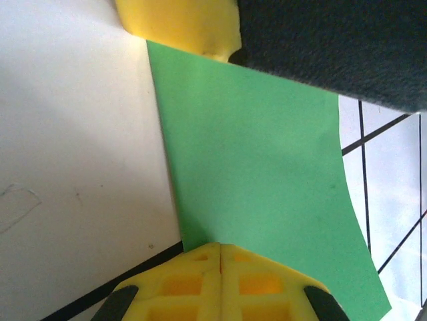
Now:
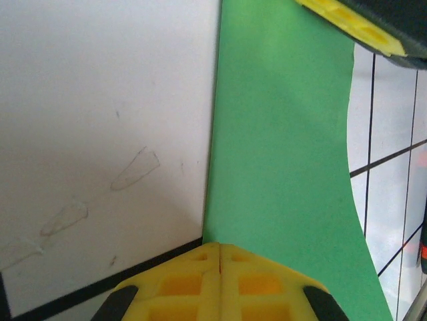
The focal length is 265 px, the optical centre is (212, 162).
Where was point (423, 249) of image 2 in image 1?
out of view
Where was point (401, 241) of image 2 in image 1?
[419, 212]
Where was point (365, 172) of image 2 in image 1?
[360, 147]
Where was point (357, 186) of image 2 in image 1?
[351, 165]
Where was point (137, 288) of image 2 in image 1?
on the gripper
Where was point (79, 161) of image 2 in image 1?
out of view
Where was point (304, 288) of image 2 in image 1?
on the gripper
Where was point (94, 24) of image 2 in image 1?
out of view
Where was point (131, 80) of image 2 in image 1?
out of view
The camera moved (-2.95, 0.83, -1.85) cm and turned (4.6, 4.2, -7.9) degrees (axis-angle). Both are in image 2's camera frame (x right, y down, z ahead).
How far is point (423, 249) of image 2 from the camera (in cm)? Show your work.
In image 1: out of view, so can't triangulate
Depth by eye ≈ 30.5 cm
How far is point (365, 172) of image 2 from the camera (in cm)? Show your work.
In image 1: (360, 147)
Lens distortion: small
Without the rotation = (360, 147) rotated by (-4.6, -4.2, 7.9) degrees = (335, 187)
Disparity in x = 335 - 365 = -30 px
Pixels from centre = 335 - 212 = 123 px
Depth = (focal length * move right - pixels from centre * move ahead) / disparity = (265 * (-2.95) - 123 * (-1.85)) / (-30) = (-781.75 - (-227.55)) / (-30) = -554.2 / (-30) = 18.5 cm
